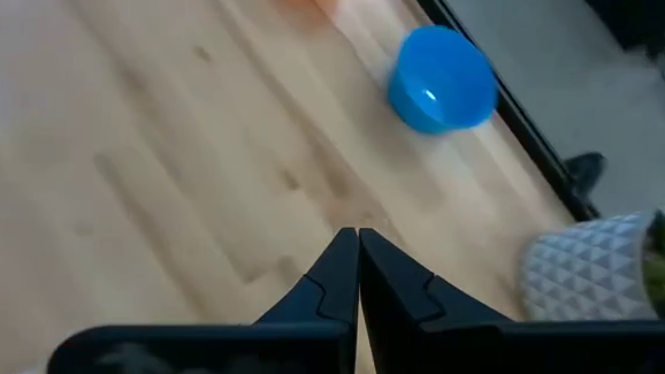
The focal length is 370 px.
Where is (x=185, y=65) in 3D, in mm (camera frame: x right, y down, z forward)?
(-134, -112, 340)

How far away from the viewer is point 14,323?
9.79 inches

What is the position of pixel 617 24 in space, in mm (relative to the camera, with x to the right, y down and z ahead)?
(1654, -942, 2150)

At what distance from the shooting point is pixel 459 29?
0.456 m

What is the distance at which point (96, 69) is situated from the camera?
311mm

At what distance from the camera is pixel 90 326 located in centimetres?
26.3

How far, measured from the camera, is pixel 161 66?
332mm

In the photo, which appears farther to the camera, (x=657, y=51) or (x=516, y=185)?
(x=657, y=51)

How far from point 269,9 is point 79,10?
0.171 metres

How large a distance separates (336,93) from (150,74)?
0.577ft

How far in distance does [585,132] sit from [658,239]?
1.873 meters

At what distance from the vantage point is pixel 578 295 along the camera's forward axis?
337 millimetres

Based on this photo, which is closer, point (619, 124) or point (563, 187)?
point (563, 187)

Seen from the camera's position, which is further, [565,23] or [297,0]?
[565,23]

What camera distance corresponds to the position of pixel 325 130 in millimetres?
371

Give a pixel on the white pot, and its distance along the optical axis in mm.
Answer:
(591, 281), 326 mm

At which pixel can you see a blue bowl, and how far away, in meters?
[442,79], 0.431 meters

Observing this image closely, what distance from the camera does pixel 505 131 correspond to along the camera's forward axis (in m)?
0.458

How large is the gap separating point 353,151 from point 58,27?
0.279 meters
